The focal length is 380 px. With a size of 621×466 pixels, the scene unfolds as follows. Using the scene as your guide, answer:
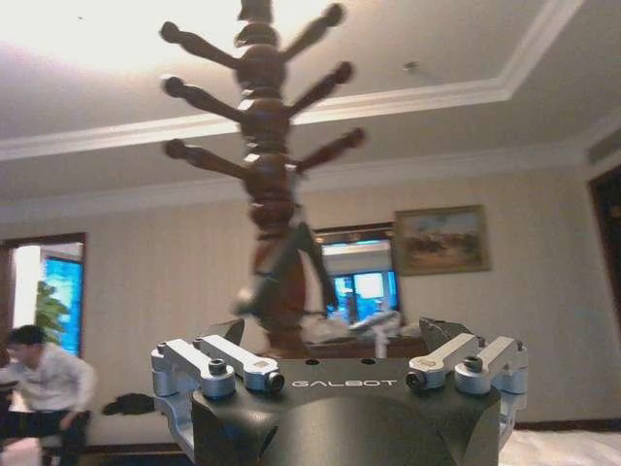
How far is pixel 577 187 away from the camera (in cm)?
351.0

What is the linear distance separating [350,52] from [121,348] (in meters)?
3.301

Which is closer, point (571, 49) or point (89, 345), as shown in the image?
point (571, 49)

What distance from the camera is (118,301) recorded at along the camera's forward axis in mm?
3757

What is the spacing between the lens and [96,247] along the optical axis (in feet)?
12.740

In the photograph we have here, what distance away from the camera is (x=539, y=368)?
3.258 meters

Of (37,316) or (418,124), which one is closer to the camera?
(418,124)

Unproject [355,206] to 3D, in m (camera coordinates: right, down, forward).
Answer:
(0.415, -0.308, 3.681)

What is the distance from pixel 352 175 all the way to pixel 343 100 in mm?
1062

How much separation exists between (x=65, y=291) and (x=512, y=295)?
172.42 inches

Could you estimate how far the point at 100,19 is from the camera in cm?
186.8

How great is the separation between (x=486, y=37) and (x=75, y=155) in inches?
120.93

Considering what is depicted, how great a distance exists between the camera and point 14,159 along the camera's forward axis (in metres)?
3.023

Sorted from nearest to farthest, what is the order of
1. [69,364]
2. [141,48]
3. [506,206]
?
[141,48], [69,364], [506,206]

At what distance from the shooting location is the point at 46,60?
2.131m

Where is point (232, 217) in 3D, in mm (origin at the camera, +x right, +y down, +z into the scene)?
(-792, -202, 3789)

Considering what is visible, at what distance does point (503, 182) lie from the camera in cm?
358.4

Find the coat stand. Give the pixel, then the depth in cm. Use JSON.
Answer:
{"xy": [263, 175], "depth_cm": 55.6}
